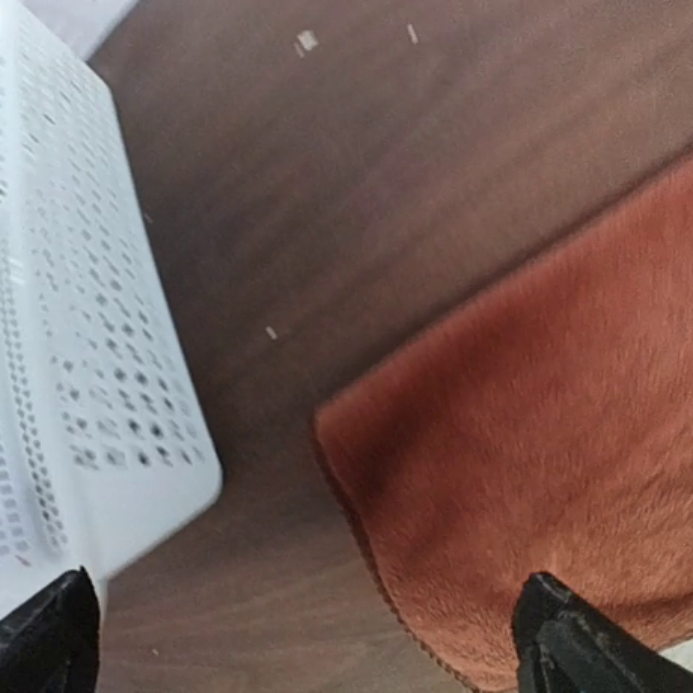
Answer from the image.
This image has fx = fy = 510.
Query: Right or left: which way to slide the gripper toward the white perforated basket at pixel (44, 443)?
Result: Left
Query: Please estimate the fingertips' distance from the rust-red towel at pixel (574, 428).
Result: Around 0.106 m
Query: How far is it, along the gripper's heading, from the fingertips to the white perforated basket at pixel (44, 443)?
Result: Around 0.044 m
